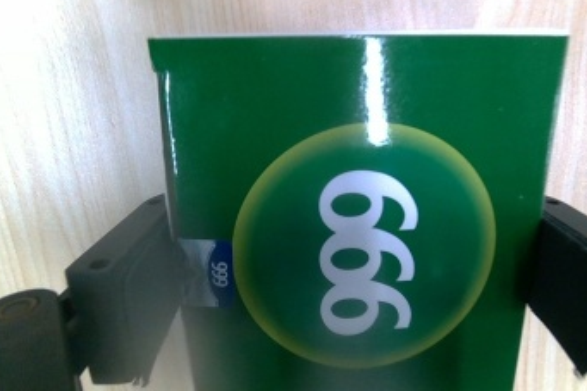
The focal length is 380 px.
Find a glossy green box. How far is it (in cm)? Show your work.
Pixel: (357, 145)
Edges: (171, 212), (539, 212)
Size in the image = 539 − 171 = 368 px
Actual size ≈ 7.6 cm
Depth = focal length × actual size ÷ size in the image = 380 × 7.6 ÷ 368 = 7.8 cm
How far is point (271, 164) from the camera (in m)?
0.073
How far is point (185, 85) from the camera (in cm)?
7.0
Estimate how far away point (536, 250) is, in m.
0.080
